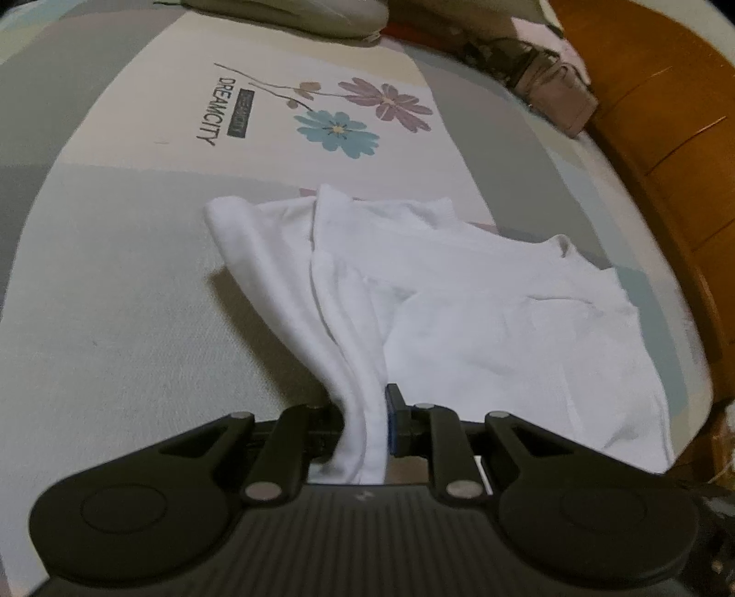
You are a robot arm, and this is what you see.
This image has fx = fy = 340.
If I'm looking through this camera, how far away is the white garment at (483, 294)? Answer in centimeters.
21.4 centimeters
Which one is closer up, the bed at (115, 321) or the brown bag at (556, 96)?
the bed
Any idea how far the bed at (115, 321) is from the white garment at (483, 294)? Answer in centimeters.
21.1 centimeters
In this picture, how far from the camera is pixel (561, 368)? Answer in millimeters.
214 millimeters
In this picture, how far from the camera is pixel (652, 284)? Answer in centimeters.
45.8 centimeters
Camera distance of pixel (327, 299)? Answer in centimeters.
14.7 centimeters
